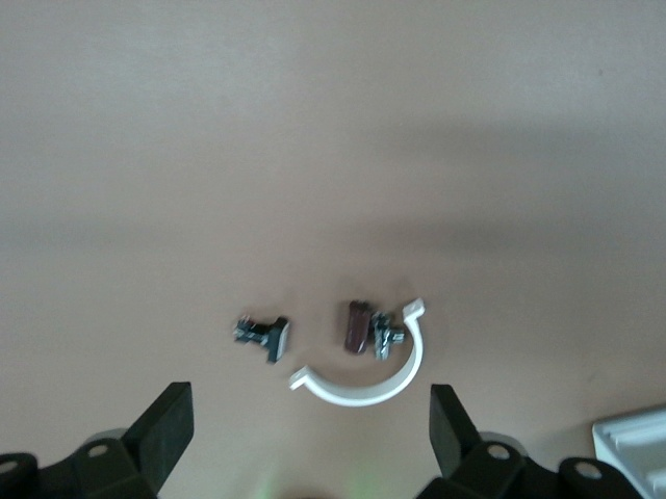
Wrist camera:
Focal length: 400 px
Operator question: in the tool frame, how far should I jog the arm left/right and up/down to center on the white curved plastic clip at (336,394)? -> Right: 1.0 cm, down: 15.7 cm.
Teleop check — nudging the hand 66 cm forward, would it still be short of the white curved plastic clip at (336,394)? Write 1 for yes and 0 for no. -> 0
